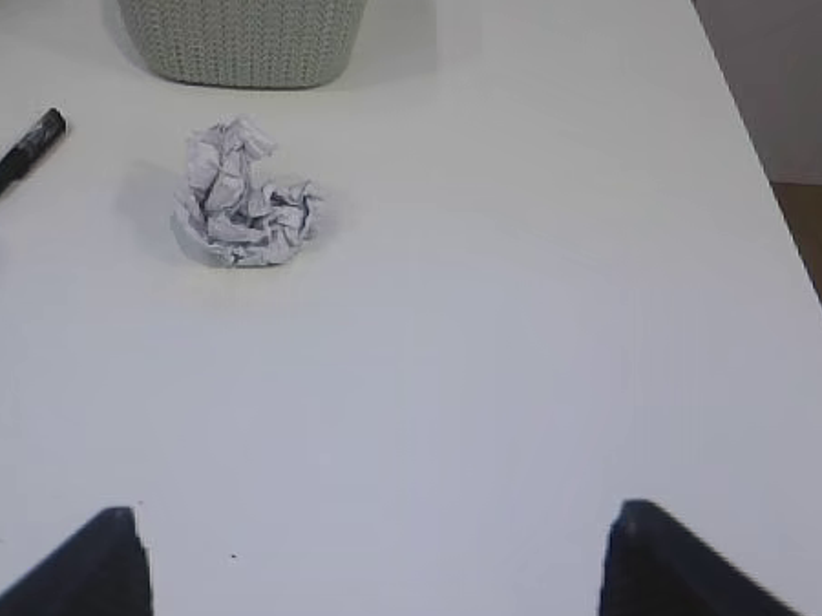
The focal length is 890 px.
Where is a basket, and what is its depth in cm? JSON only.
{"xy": [225, 11], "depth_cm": 48.0}
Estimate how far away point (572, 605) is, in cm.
35.1
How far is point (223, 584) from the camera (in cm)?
34.1
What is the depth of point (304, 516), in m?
0.36
